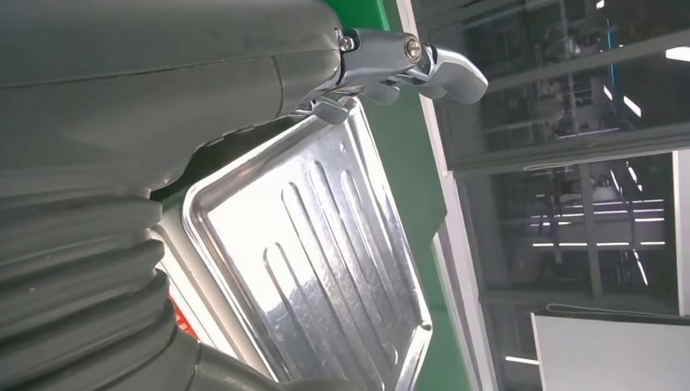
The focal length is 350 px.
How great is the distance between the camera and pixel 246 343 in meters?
0.200
